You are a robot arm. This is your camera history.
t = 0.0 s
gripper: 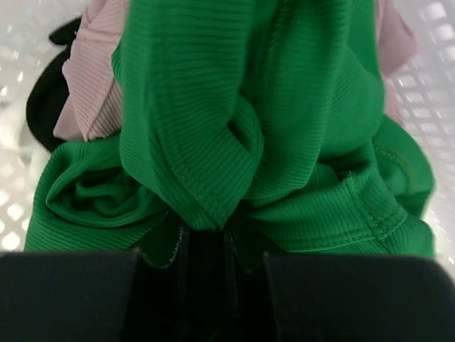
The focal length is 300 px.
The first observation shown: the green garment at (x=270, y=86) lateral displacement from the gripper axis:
Right: 2.0 centimeters
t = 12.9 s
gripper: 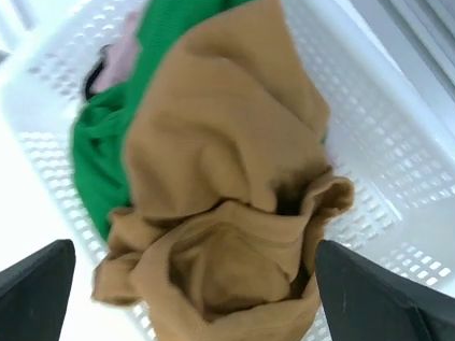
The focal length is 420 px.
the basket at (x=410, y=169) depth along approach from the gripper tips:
15.3 centimeters
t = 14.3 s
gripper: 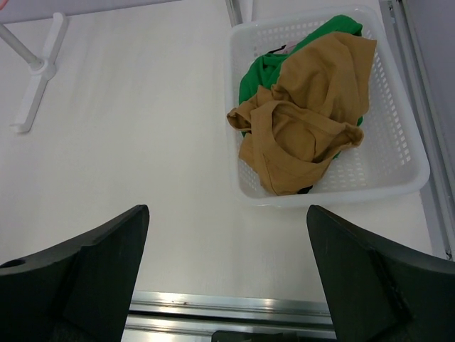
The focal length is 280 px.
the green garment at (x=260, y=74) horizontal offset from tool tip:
Right: 5.3 centimeters
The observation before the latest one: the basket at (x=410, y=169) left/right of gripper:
Right
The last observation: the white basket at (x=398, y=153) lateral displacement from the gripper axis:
Right: 26.3 centimeters
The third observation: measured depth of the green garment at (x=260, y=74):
45.8 centimeters
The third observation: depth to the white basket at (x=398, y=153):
42.7 centimeters
